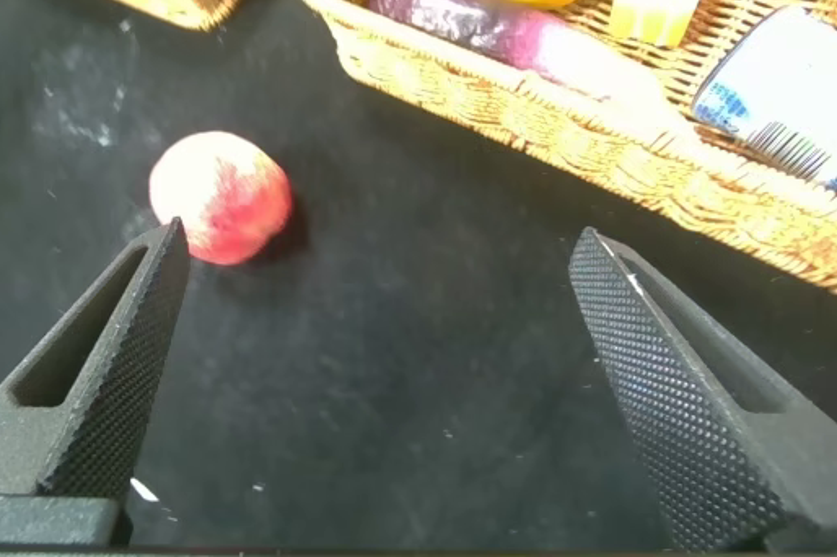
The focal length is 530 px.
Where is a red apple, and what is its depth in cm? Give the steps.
Pixel: (219, 184)
Edge pixels: (172, 147), (266, 241)
Span in the image = √((266 − 172)² + (241 − 147)²) = 133 px
Physical span ≈ 6.9 cm
Distance = focal length × physical span / span in the image = 530 × 6.9 / 133 = 27.5 cm
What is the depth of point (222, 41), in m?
0.357
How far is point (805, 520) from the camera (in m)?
0.063
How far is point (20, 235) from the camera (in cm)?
38.2
